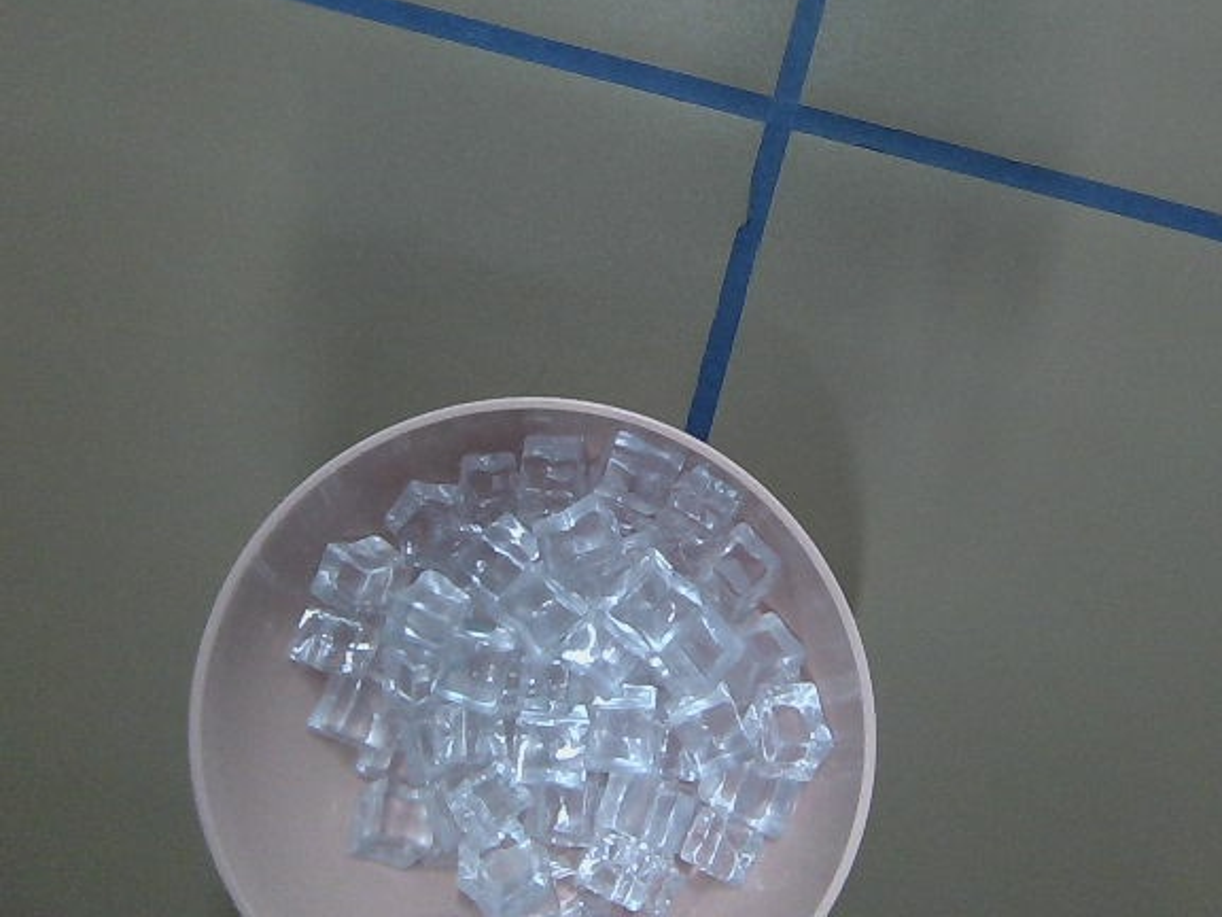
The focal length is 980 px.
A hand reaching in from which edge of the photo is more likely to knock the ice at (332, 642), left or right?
left
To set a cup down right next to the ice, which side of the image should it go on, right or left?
left
